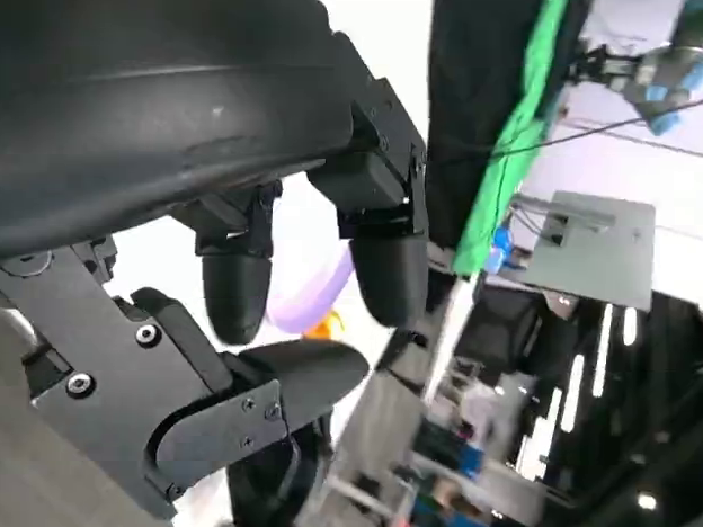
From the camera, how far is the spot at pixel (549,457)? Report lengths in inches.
I'd say 205.2 in.
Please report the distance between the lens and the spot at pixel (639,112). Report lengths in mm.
The depth is 1289 mm.
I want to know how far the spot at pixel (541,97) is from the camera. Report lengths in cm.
Maybe 109.0 cm.
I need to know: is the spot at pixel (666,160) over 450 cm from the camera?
Nope.
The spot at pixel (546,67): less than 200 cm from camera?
Yep.
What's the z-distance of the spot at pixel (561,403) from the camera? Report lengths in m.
Roughly 5.410 m from the viewpoint.
